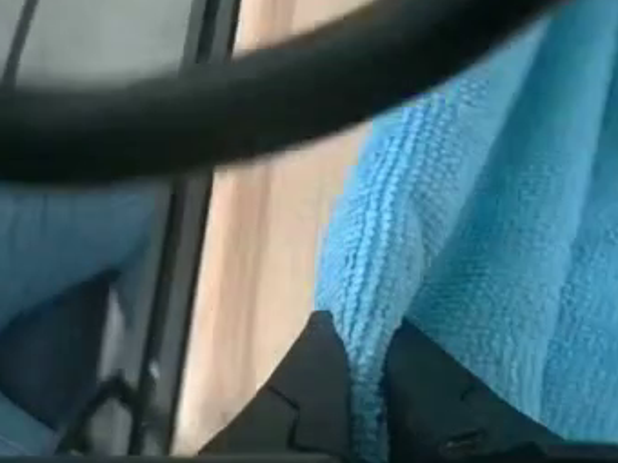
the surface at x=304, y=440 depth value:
61 millimeters.
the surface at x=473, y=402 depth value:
70 millimeters.
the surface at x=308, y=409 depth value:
68 millimeters.
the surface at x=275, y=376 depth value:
77 millimeters.
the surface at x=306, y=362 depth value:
82 millimeters.
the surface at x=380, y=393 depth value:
82 millimeters.
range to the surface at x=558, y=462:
40 millimeters.
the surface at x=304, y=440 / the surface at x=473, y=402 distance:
22 millimeters.
